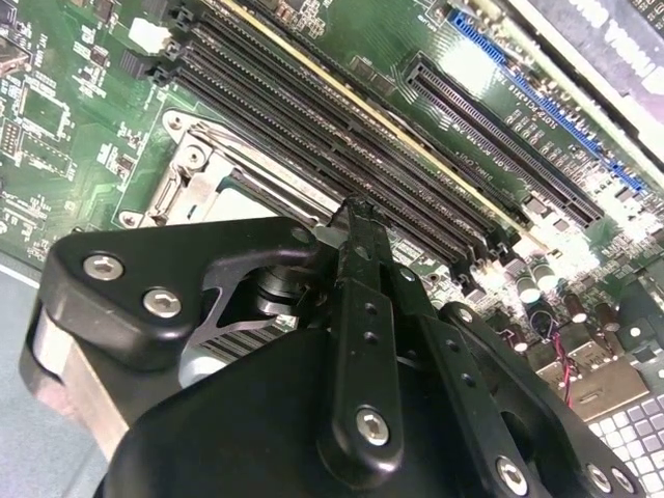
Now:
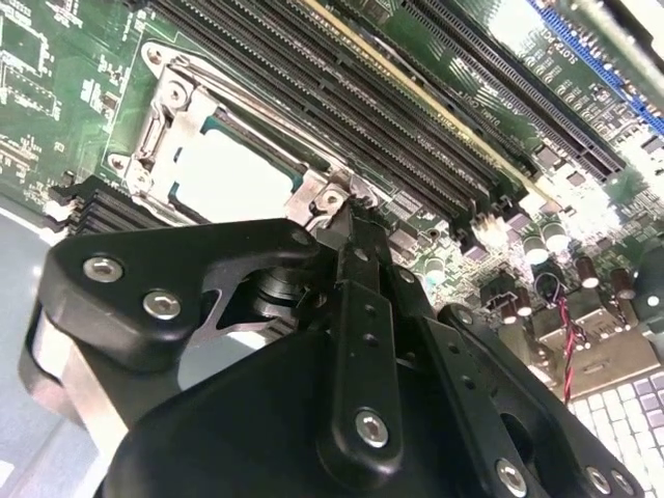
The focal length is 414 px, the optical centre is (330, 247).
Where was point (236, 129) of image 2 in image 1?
[250, 187]
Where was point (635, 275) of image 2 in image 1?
[617, 308]
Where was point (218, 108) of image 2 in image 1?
[234, 169]
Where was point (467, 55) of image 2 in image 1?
[463, 122]
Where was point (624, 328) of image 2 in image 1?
[612, 358]
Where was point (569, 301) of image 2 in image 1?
[561, 335]
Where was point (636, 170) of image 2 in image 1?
[612, 217]
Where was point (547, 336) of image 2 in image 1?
[543, 369]
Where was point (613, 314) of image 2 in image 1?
[601, 346]
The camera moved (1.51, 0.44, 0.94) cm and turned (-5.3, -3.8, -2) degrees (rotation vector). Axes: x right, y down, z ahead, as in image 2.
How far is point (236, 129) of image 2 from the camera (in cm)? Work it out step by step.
Match in image 1: (250, 187)
Lens distortion: small
Without the rotation = (250, 187) rotated by (5.3, 3.8, 2) degrees = (280, 146)
Shift in x = 280 - 236 = 44 px
Pixels from centre = 280 - 330 = -50 px
Depth = (focal length * move right - pixels from centre * move ahead) / shift = (414 * 1.51 - (-50) * 0.94) / 44 = (625.14 - (-47)) / 44 = 672.14 / 44 = 15.3 cm
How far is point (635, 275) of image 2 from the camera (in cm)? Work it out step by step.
Match in image 1: (617, 308)
Lens distortion: small
Without the rotation = (617, 308) rotated by (5.3, 3.8, 2) degrees = (654, 282)
Shift in x = 654 - 635 = 19 px
Pixels from centre = 654 - 330 = 324 px
Depth = (focal length * move right - pixels from centre * move ahead) / shift = (414 * 1.51 - 324 * 0.94) / 19 = (625.14 - 304.56) / 19 = 320.58 / 19 = 16.9 cm
